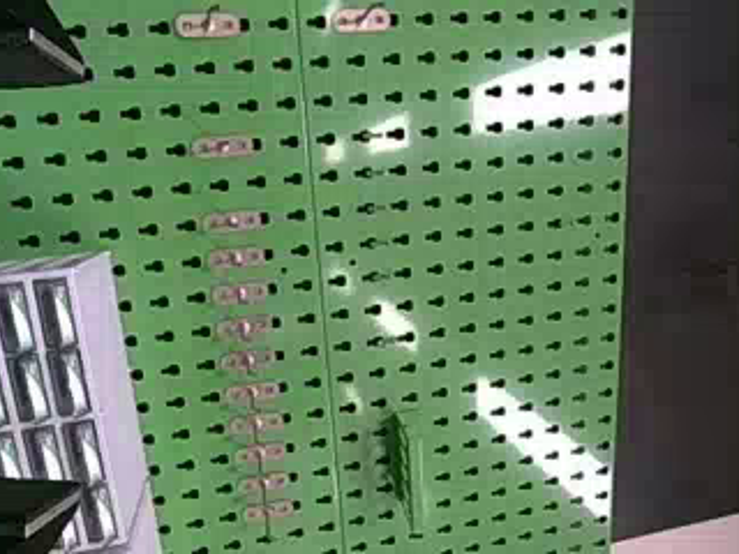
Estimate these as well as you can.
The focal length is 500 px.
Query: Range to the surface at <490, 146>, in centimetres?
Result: 73.6
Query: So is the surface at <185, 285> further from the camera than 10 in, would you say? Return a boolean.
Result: true
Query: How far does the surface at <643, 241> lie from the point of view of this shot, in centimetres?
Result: 91.3
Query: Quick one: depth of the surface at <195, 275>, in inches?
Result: 26.0
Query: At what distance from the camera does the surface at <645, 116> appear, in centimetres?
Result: 86.2
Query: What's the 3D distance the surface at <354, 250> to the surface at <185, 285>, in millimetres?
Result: 238
